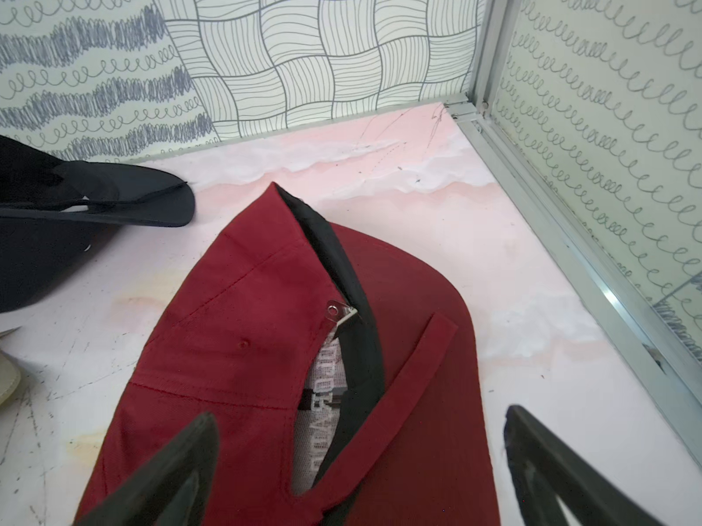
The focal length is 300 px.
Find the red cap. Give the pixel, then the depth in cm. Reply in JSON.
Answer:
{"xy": [249, 346], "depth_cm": 20.0}

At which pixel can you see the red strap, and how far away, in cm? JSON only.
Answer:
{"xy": [395, 391], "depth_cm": 18.1}

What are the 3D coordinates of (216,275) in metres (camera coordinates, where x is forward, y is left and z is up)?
(0.202, 0.090, -0.007)

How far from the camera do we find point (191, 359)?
7.57 inches

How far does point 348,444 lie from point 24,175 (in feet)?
1.350

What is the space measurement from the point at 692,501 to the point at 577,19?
1.240 ft

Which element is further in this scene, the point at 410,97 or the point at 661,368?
the point at 410,97

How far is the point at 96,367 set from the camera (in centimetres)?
24.4

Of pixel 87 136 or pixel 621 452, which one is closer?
pixel 621 452

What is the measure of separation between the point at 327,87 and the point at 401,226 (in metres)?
0.241

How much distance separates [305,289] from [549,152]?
35.4cm

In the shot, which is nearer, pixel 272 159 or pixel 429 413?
pixel 429 413

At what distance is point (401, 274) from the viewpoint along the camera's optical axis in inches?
9.01

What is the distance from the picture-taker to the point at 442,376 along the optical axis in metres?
0.194

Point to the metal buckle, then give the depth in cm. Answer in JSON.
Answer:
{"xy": [343, 311], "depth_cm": 20.1}

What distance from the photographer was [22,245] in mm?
241

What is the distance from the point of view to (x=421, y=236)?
28.6cm

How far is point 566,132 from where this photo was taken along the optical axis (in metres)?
0.331

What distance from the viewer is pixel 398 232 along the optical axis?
0.956 ft

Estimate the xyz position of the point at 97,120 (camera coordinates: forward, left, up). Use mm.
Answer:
(382, 326, 171)
